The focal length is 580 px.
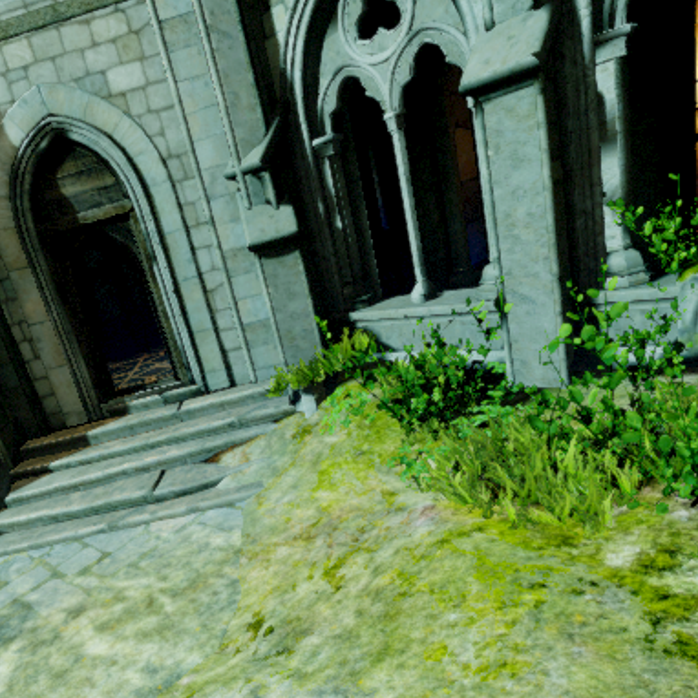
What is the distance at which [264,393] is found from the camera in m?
8.08

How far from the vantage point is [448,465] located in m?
5.09

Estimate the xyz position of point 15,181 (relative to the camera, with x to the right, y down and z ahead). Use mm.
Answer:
(-4369, -2171, 7384)

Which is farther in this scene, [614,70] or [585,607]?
[614,70]

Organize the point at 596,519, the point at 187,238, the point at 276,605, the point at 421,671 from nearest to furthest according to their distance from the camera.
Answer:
the point at 421,671
the point at 596,519
the point at 276,605
the point at 187,238

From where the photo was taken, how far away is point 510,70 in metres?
5.41

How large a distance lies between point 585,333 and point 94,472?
587 centimetres

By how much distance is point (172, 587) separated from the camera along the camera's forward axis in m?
5.01

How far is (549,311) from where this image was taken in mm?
6015

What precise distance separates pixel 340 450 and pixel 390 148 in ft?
20.4

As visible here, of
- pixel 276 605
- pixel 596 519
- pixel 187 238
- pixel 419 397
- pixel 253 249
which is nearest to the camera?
pixel 596 519

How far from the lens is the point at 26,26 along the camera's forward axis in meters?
7.13

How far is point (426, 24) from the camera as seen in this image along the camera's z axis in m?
6.66

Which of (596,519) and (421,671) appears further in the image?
(596,519)

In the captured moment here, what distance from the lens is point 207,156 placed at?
25.4ft

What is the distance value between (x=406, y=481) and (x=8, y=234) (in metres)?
6.19

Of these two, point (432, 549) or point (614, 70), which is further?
point (614, 70)

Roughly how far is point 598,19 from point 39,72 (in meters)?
6.13

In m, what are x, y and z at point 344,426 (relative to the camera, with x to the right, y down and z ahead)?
(-0.08, 0.92, 6.75)

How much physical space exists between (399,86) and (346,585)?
549cm

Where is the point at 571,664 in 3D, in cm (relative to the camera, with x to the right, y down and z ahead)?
(100, 145, 270)

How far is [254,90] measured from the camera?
7.30 metres

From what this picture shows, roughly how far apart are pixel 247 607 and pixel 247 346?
175 inches
